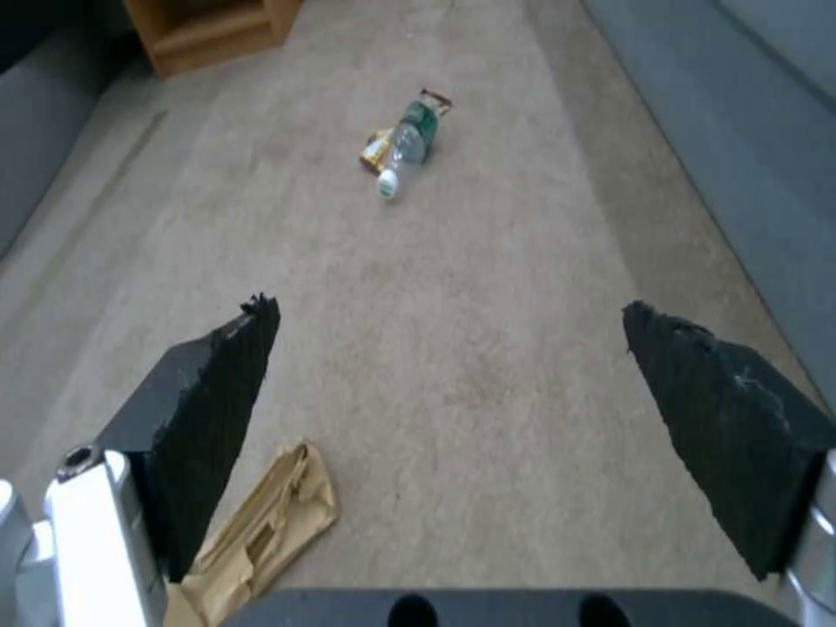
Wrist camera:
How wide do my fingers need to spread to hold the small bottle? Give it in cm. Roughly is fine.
6
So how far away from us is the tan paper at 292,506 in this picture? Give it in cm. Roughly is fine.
40
